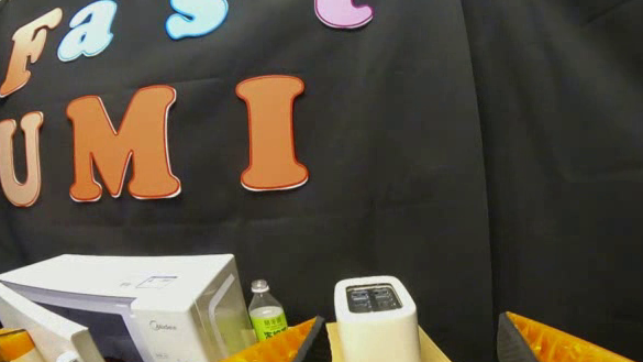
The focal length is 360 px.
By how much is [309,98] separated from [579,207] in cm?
72.7

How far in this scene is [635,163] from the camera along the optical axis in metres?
0.474

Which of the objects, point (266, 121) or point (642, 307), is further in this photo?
point (266, 121)

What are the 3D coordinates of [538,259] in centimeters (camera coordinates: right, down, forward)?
(52.9, 23.4, 74.4)

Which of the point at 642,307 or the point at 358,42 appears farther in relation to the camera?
the point at 358,42

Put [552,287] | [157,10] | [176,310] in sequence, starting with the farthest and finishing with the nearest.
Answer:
1. [157,10]
2. [552,287]
3. [176,310]

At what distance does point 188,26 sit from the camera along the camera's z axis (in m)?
0.870

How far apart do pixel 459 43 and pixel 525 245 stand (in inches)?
27.36

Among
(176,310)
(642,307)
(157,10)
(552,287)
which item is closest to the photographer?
(176,310)

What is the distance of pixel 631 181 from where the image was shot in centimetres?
48.5

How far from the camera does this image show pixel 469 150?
0.900 metres

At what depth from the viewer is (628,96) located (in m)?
0.478

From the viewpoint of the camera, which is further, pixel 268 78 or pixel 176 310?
pixel 268 78

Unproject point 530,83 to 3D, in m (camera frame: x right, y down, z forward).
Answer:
(0.533, -0.292, 0.768)

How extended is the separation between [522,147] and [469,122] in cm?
17.4

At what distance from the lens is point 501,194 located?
2.911 feet

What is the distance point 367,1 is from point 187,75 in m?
0.568

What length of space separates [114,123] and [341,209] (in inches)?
26.81

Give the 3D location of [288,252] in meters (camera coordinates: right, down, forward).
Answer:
(-0.088, 0.202, 0.874)

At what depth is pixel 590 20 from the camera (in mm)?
539

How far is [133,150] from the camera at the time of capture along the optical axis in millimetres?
860

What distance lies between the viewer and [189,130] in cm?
86.9

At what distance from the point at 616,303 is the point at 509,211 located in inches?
16.51
